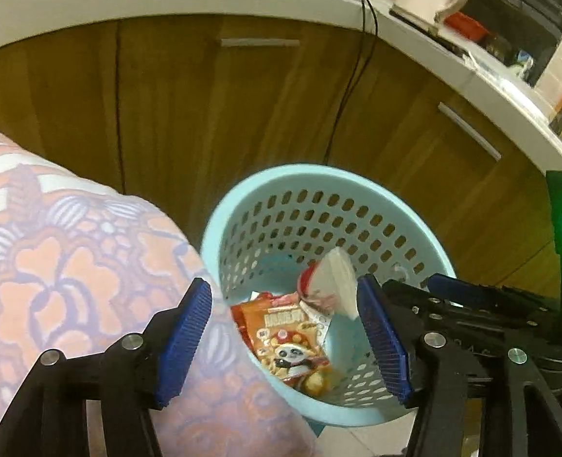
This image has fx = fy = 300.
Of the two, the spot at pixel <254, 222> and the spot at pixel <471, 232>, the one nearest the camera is the spot at pixel <254, 222>.
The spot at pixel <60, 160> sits 29.3cm from the camera.
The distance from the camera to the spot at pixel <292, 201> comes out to 34.8cm.
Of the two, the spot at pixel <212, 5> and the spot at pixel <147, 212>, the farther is the spot at pixel <212, 5>.
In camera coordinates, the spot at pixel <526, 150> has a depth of 34.1cm.
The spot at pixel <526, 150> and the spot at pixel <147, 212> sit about 51.5cm from each other.
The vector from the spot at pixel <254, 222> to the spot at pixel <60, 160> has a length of 26.3cm.
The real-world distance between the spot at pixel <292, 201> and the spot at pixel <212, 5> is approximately 24.9cm.
